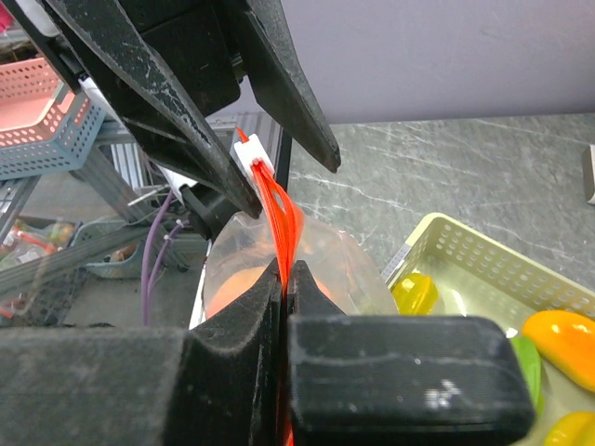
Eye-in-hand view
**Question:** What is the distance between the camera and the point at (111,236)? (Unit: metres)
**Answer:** 1.079

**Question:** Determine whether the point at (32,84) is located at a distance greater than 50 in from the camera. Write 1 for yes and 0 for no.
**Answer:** 0

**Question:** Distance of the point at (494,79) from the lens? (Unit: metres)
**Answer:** 0.627

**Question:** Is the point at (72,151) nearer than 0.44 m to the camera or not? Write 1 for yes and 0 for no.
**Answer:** 0

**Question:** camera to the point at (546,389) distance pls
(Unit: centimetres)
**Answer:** 41.0

